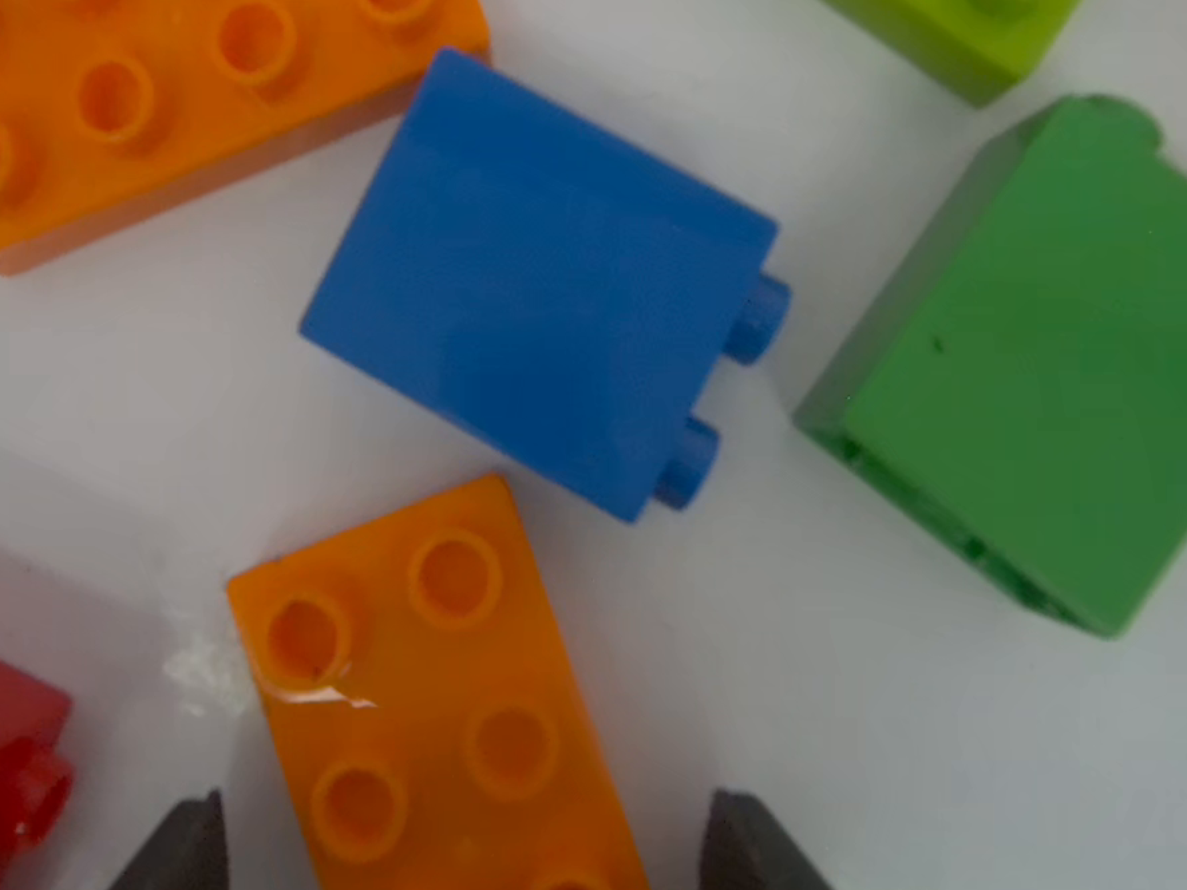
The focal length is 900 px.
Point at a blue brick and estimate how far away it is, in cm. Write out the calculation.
Pixel: (546, 277)
Edges: (366, 193), (708, 375)
Size in the image = √((708 - 366)² + (375 - 193)²) = 387 px
Physical size ≈ 3.7 cm
Distance = focal length × physical size / size in the image = 900 × 3.7 / 387 = 8.6 cm
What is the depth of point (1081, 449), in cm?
8.4
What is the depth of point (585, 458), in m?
0.086
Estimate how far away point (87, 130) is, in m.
0.093
